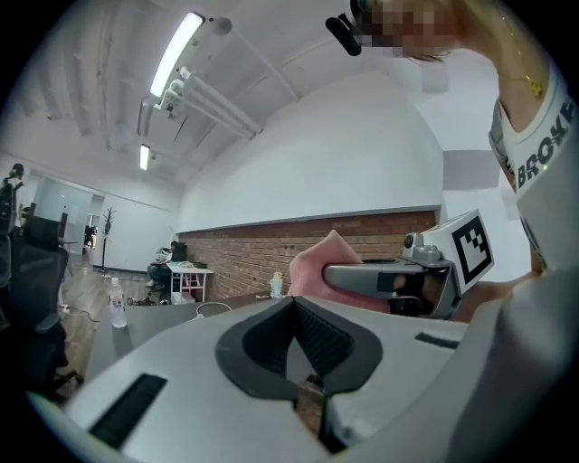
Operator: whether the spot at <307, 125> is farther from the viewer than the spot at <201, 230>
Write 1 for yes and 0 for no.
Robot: 0
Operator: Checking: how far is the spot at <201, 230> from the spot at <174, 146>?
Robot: 231 centimeters
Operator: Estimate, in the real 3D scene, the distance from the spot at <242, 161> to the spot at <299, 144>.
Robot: 107 centimeters
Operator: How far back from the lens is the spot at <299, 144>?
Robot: 127 centimeters
